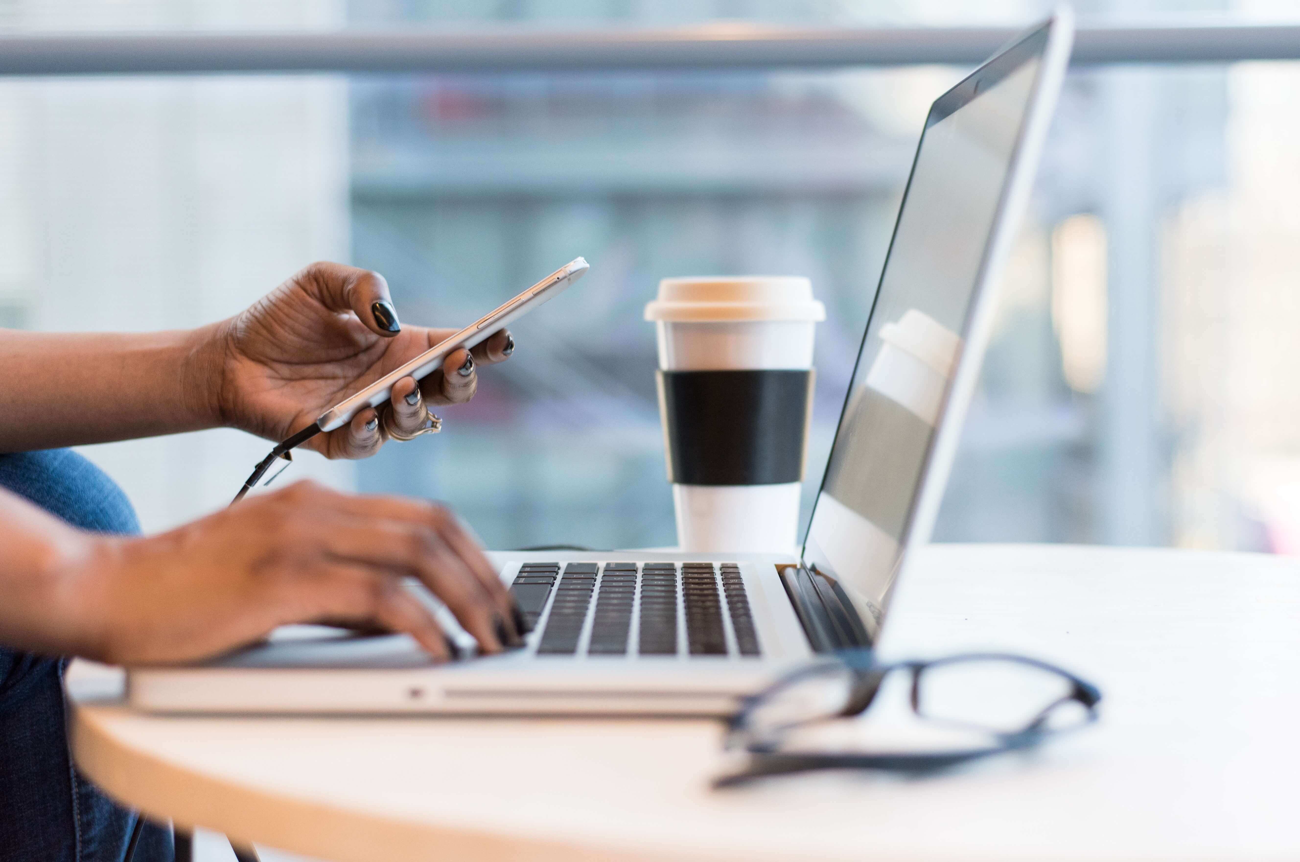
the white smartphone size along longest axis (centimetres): 14
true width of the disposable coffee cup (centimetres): 8
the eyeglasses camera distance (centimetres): 47
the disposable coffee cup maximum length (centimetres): 14
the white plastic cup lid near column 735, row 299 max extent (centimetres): 9
